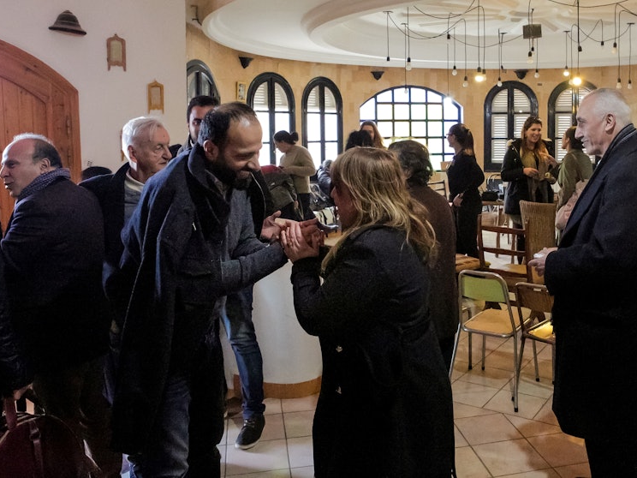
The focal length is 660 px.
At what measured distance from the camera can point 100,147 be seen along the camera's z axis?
5.52 meters

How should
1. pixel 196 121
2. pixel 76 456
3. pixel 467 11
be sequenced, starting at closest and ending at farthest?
pixel 76 456, pixel 196 121, pixel 467 11

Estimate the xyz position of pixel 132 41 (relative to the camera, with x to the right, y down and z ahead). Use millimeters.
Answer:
(-1614, -1711, 5677)

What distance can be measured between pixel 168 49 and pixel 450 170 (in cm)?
284

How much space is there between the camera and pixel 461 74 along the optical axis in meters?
14.7

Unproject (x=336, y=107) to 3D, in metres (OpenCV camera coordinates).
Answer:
(0.37, -2.76, 13.79)

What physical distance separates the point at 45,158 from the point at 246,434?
5.46ft

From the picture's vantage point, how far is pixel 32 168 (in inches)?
99.5

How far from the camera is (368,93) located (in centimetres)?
1419

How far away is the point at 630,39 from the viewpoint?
1268 centimetres

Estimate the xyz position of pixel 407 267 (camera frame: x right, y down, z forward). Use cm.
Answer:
(26, 8, 188)

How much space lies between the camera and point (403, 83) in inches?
573

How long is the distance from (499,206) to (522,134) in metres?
4.62

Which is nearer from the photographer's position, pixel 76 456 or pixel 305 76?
pixel 76 456

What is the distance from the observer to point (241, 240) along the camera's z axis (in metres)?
2.33

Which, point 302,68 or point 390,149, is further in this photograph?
point 302,68

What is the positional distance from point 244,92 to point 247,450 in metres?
8.97

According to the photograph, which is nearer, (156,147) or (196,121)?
(156,147)

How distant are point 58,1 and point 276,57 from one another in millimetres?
7310

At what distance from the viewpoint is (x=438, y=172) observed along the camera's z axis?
1301 cm

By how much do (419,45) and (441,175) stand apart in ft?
9.33

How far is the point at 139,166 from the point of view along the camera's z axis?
2.76 metres

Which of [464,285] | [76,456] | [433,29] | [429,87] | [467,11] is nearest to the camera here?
[76,456]
